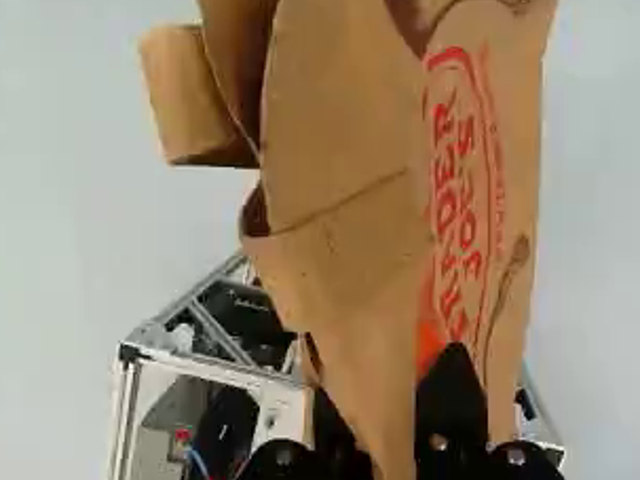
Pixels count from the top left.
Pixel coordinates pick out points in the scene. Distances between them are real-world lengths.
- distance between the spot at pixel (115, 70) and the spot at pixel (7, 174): 0.356m
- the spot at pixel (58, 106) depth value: 1.193m
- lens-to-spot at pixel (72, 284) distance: 1.292m
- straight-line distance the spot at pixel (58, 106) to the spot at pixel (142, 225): 0.306m
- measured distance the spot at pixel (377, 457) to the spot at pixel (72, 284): 1.312m
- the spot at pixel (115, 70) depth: 1.149m
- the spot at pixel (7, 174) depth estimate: 1.253m
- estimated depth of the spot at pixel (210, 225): 1.194m
